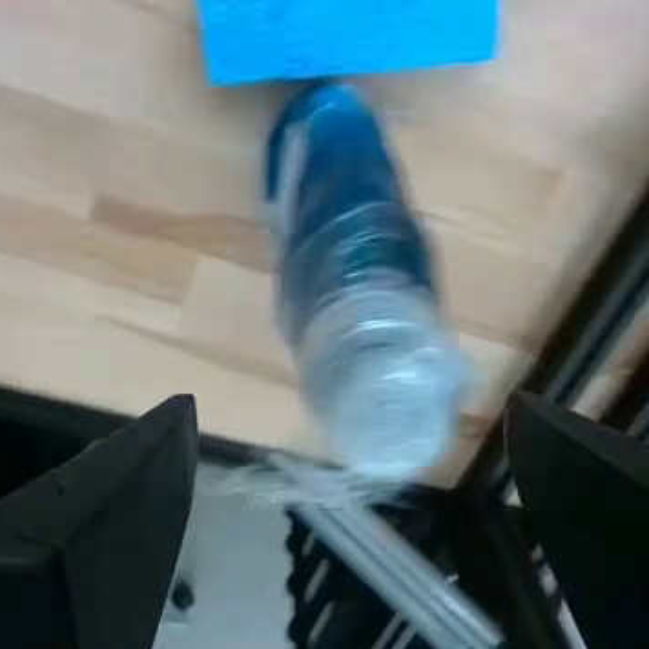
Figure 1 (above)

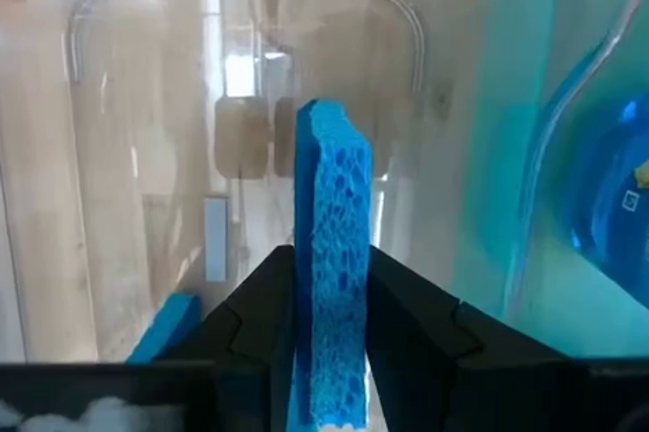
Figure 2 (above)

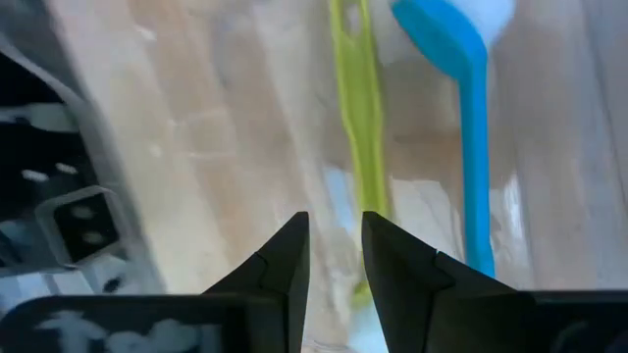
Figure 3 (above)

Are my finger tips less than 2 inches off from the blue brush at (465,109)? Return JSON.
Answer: {"value": false}
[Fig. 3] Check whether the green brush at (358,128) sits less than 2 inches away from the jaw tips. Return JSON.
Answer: {"value": false}
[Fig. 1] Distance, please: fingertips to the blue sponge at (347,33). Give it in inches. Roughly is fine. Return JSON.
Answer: {"value_in": 6}
